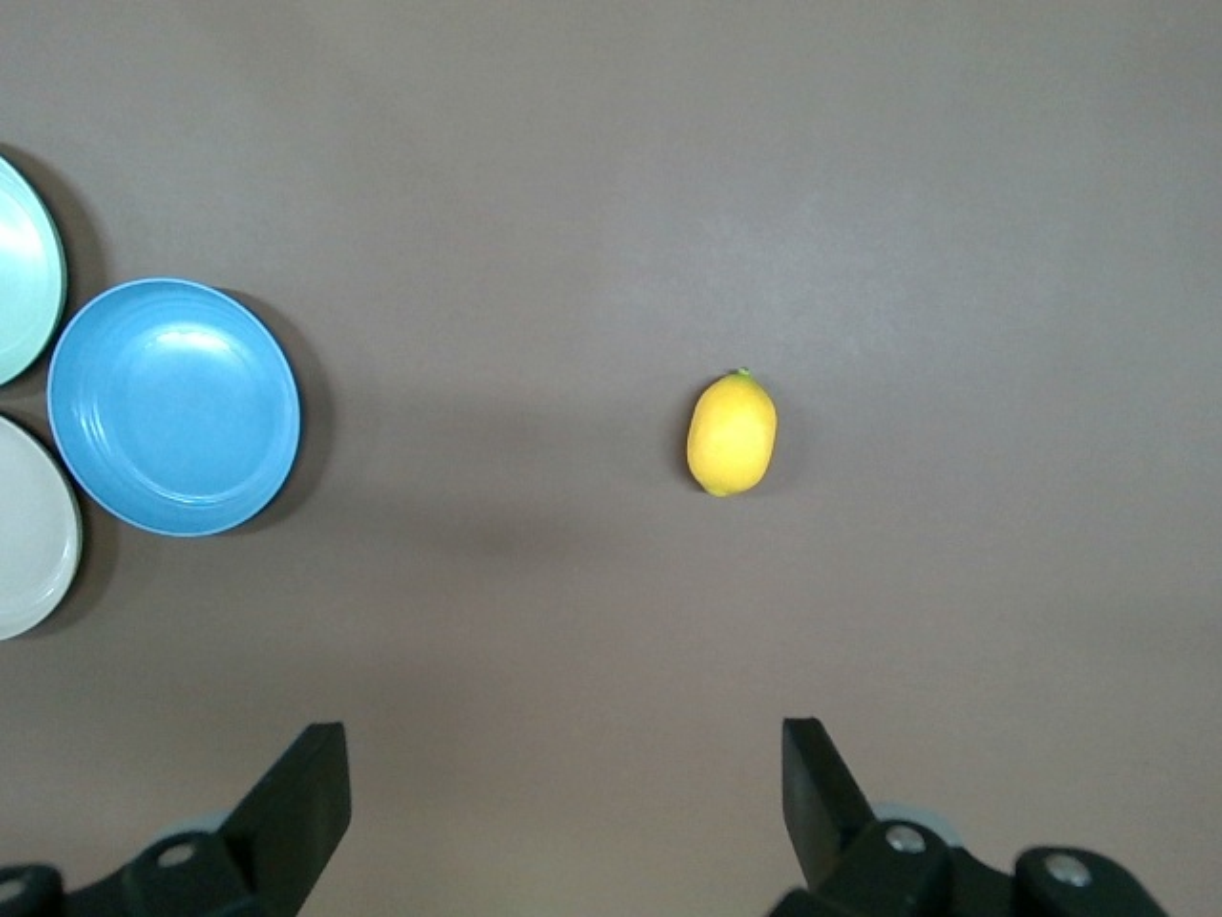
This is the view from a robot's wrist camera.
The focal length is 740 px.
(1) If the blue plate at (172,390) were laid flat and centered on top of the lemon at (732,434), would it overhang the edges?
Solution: Yes.
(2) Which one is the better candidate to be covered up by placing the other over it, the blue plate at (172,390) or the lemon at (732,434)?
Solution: The lemon.
